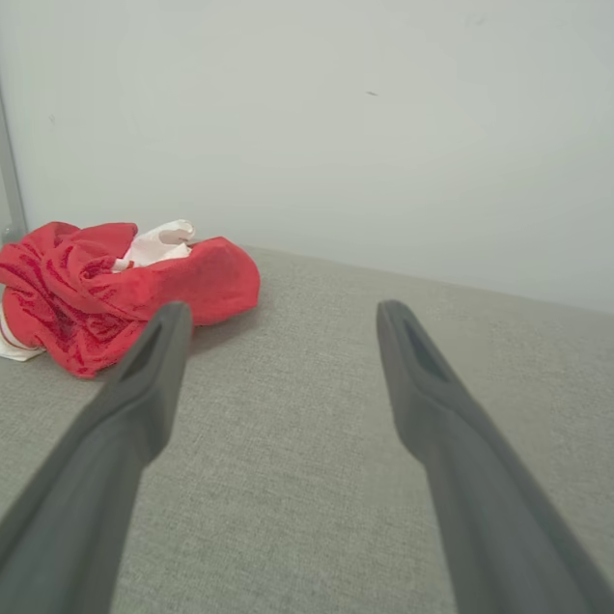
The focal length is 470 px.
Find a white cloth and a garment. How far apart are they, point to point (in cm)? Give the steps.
White cloth: pixel (158, 245), depth ~ 37.6 cm
Garment: pixel (90, 279), depth ~ 29.6 cm
Gap across the image ~ 3.4 cm
Depth gap = 37.6 - 29.6 = 8.0 cm
Total distance = sqrt(gap across the image**2 + depth gap**2) = sqrt(3.4**2 + 8.0**2) = 8.7 cm
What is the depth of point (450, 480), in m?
0.067
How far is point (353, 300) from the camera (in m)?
0.430
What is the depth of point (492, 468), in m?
0.064
